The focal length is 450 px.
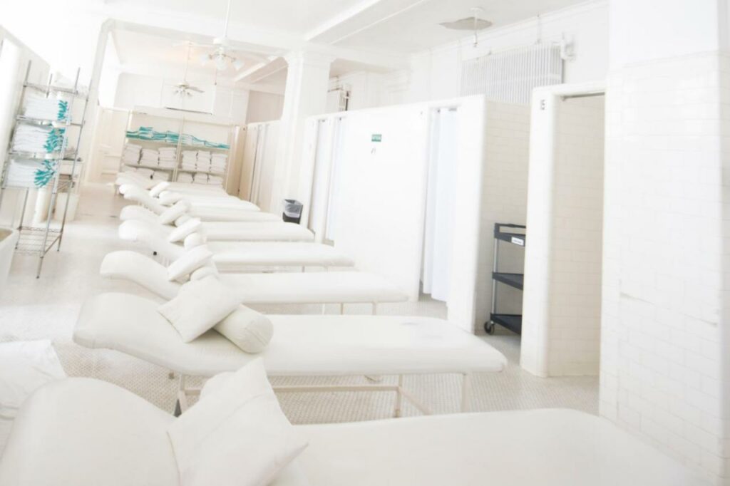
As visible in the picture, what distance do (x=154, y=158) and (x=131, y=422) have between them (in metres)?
8.99

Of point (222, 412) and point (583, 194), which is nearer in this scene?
point (222, 412)

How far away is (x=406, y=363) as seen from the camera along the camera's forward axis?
71.1 inches

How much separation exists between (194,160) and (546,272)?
8.17 m

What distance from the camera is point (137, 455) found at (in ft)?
3.05

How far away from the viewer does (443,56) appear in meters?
7.51

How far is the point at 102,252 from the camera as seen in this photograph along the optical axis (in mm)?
4973

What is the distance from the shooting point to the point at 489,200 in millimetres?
3846

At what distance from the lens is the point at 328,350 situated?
179 centimetres

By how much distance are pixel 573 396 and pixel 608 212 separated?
1103 millimetres

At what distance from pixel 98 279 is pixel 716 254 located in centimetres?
437

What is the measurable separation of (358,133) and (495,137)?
7.02ft

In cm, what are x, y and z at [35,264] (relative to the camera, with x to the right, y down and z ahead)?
(-309, 20, 421)

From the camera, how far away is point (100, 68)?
275 inches

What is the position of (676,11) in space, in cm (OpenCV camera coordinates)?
(138, -102, 198)

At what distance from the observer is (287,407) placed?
2.16 meters

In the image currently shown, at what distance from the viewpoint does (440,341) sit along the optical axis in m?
1.97

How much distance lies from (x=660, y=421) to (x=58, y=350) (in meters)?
3.04

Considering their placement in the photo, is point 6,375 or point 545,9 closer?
point 6,375

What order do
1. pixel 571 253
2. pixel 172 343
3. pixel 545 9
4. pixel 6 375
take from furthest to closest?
1. pixel 545 9
2. pixel 571 253
3. pixel 6 375
4. pixel 172 343

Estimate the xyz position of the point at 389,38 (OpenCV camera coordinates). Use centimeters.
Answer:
(41, -338, 745)

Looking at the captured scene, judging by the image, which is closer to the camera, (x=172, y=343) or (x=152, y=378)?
(x=172, y=343)

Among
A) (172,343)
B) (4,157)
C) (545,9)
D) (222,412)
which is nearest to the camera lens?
(222,412)
